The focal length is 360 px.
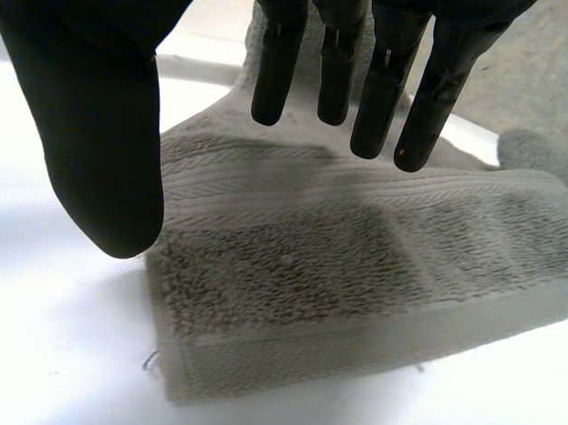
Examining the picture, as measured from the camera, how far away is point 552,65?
0.616 m

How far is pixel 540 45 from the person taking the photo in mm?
626

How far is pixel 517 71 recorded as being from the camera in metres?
0.655

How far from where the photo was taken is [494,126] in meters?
0.694

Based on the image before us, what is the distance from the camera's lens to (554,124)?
0.624m

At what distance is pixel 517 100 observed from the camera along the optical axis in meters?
0.661

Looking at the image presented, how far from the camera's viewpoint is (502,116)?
68.2 centimetres

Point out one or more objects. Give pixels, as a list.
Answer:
- towel (336, 269)
